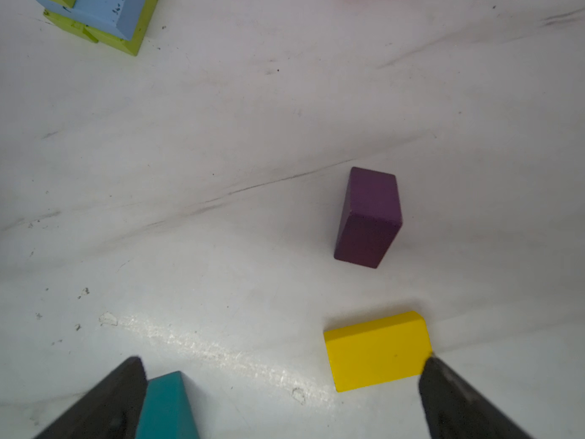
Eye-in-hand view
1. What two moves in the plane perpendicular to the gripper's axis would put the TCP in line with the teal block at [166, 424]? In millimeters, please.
left 67 mm, down 97 mm
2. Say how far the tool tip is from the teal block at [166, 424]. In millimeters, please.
~124 mm
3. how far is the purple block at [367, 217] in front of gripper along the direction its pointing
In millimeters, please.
~76 mm
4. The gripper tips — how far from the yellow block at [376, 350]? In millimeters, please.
~98 mm
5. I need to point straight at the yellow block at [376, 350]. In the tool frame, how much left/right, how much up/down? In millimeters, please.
right 58 mm, down 58 mm
